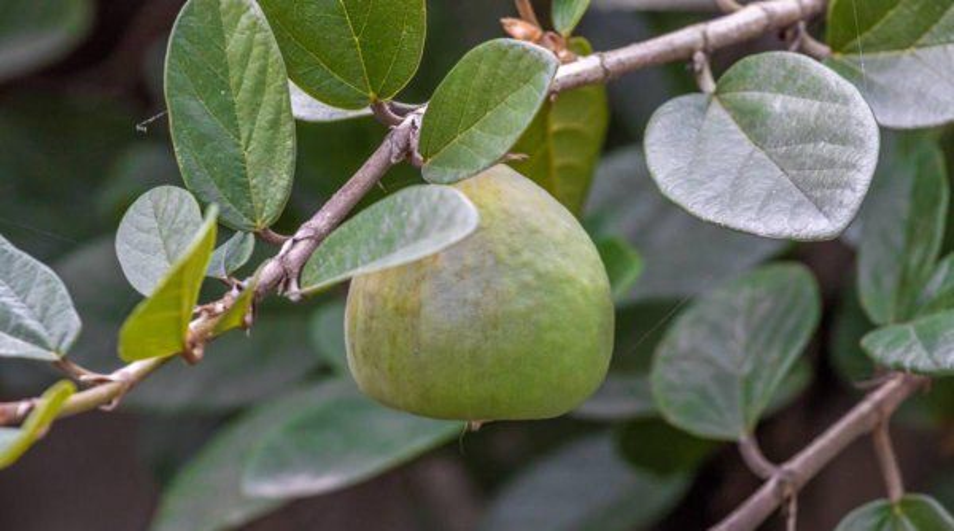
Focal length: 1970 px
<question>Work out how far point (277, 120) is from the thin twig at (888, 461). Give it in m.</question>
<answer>about 0.219 m</answer>
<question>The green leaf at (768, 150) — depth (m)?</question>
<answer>about 0.447 m</answer>
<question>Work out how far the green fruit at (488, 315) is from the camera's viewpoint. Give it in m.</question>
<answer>about 0.415 m</answer>
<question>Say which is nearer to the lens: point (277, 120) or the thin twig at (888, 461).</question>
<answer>point (277, 120)</answer>
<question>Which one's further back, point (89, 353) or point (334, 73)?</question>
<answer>point (89, 353)</answer>
